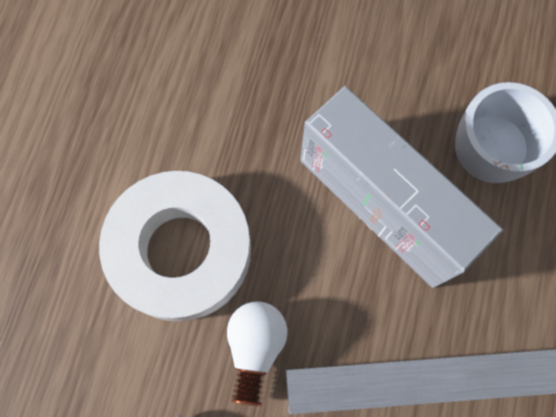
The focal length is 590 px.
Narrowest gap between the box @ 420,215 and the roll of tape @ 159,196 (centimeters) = 3.9
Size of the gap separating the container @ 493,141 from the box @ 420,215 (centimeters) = 2.8
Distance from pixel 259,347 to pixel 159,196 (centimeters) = 8.1
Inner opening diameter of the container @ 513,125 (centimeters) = 3.7
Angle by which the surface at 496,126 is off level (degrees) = 0
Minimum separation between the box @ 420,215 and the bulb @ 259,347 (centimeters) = 5.9
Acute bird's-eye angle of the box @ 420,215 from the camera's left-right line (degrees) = 46
